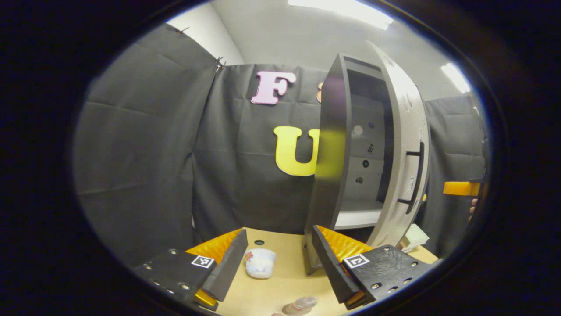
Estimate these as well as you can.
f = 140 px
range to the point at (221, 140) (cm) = 81
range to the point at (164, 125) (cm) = 53
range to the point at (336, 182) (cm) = 37
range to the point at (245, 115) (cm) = 84
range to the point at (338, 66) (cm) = 37
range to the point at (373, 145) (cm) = 62
